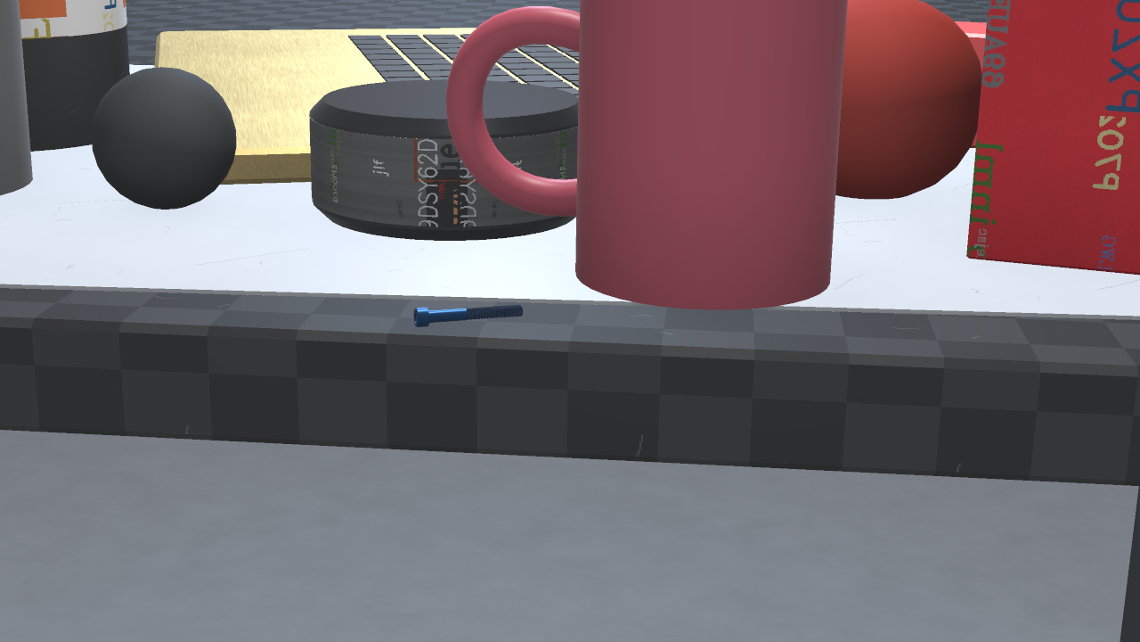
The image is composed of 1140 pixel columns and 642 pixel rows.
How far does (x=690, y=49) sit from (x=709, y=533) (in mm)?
1638

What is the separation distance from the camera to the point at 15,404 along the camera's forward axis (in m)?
0.397

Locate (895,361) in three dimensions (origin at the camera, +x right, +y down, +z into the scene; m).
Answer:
(0.074, 0.009, 0.374)

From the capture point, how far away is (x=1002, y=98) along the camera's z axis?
443mm

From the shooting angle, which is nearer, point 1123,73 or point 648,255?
point 648,255

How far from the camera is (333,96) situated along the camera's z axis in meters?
0.494

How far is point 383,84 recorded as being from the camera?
0.520 meters

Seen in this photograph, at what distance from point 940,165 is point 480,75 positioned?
160mm

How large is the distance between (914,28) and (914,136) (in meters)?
0.033

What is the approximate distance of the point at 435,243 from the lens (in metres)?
0.465

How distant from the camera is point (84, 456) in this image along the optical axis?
86.61 inches

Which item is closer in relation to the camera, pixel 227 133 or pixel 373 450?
pixel 227 133

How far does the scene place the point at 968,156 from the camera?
1.991 feet

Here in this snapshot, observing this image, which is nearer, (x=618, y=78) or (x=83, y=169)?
(x=618, y=78)

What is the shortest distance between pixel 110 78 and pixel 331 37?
0.758 ft

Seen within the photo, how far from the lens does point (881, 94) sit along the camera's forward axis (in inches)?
19.40

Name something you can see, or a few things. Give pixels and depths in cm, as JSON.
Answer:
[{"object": "bolt", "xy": [464, 314], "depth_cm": 39.1}, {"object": "ball", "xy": [164, 138], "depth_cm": 47.7}]

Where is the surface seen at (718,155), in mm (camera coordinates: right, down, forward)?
(36, -40, 393)
